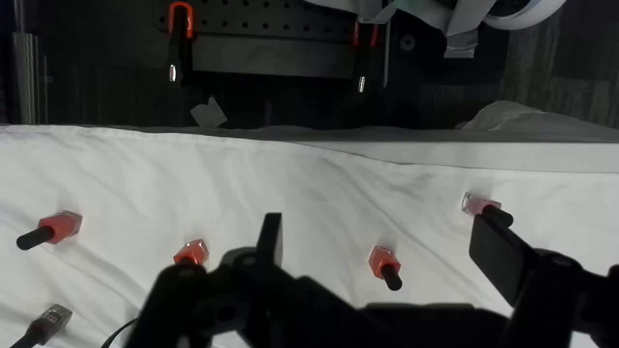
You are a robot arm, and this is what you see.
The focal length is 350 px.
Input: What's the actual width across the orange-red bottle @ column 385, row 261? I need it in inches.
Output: Roughly 1.4 inches.
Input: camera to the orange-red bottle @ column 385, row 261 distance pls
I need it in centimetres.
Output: 45.6 centimetres, roughly.
